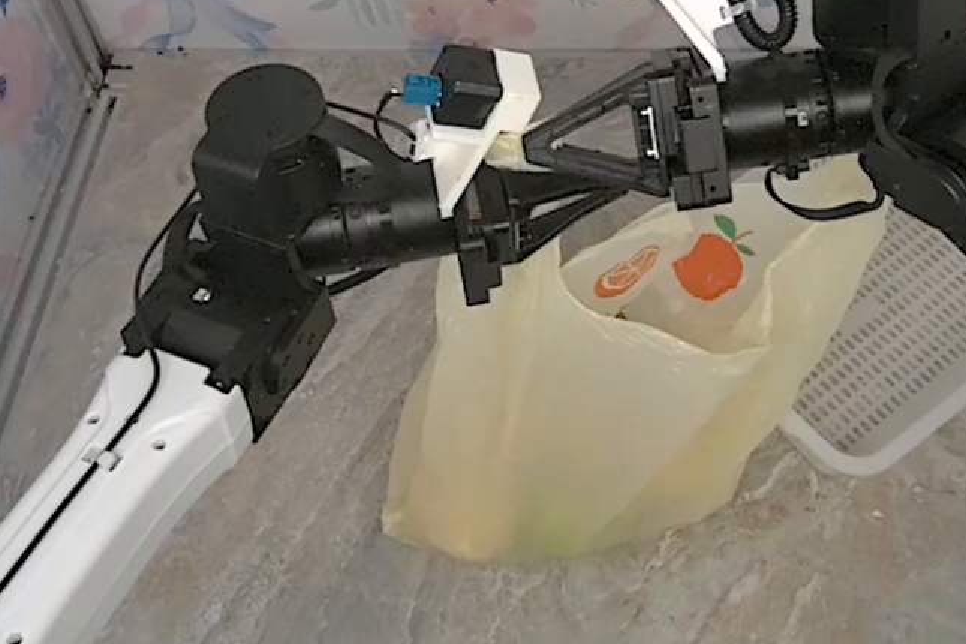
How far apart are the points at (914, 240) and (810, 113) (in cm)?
57.6
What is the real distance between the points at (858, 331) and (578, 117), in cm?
53.4
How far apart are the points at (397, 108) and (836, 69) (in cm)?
21.8
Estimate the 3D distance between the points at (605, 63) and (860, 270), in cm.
54.3
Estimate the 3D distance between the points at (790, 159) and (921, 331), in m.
0.513
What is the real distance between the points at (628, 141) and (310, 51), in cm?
37.3
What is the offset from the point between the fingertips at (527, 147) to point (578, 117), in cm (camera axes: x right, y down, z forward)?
2.7, -1.5, -1.3
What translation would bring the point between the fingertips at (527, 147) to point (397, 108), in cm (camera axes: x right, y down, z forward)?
-6.2, -1.8, -4.7
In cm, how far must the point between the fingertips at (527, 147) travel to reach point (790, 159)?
13.7
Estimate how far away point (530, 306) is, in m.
0.675
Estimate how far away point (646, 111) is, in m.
0.565
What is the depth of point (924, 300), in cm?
103.5
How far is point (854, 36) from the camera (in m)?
0.527
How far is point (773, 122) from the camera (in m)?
0.558
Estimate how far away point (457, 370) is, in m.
0.717
